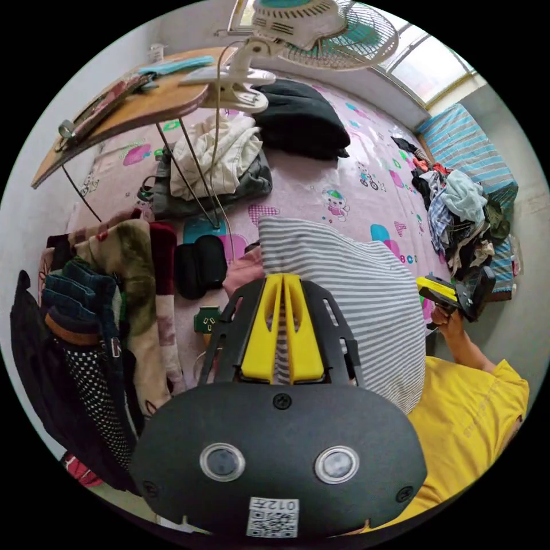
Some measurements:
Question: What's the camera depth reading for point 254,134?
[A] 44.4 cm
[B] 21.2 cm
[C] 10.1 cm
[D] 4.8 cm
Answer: A

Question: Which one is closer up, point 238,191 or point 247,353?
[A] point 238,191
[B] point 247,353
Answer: B

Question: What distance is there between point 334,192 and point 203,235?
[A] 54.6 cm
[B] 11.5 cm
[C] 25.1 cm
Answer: A

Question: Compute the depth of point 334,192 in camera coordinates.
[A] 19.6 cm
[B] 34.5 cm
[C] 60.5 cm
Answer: C

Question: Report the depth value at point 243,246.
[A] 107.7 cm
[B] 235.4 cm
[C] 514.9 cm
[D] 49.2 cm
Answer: D

